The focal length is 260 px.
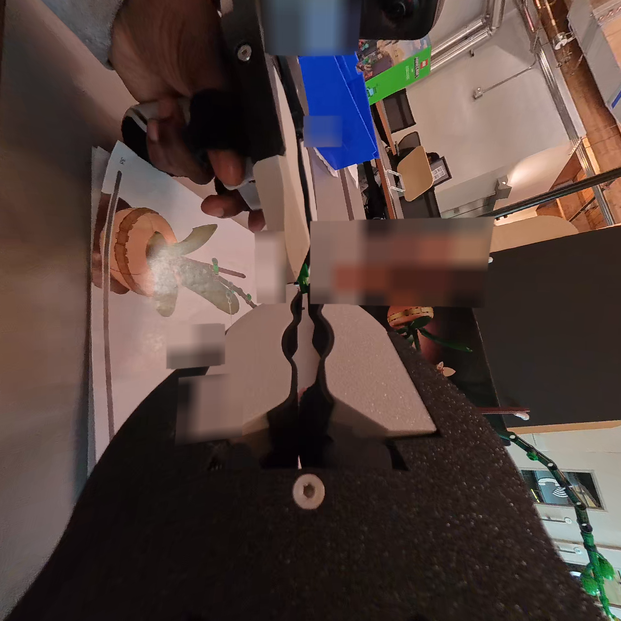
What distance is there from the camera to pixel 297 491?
0.051 metres

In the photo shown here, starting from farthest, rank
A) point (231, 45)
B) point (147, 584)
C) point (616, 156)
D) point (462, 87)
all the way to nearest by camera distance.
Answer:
point (462, 87) > point (616, 156) > point (231, 45) > point (147, 584)

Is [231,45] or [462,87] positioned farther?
[462,87]

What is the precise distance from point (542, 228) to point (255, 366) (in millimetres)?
575

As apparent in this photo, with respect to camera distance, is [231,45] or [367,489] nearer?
[367,489]

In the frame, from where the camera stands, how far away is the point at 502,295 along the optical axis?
1.472 ft

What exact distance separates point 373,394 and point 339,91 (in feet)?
1.581

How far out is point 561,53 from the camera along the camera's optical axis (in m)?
3.286

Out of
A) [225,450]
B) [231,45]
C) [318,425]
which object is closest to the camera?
[225,450]

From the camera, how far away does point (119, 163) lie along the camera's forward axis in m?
0.168

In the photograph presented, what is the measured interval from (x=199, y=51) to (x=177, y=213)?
10.4 cm

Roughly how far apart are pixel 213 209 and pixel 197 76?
0.065 metres

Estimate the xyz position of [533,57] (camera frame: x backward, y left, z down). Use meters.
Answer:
(-3.880, -3.286, -3.728)

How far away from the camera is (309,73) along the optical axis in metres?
0.367

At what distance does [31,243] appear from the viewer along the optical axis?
0.123m

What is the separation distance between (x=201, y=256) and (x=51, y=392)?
0.412 ft

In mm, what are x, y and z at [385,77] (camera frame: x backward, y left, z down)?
(-776, -221, -686)

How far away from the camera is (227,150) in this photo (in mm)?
123

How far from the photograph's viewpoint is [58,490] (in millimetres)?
113

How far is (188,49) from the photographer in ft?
0.396

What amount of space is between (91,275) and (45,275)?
1.9 centimetres

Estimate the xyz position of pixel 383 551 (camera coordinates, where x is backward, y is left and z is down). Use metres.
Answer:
(-0.042, -0.012, 0.039)

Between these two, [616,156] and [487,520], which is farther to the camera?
[616,156]
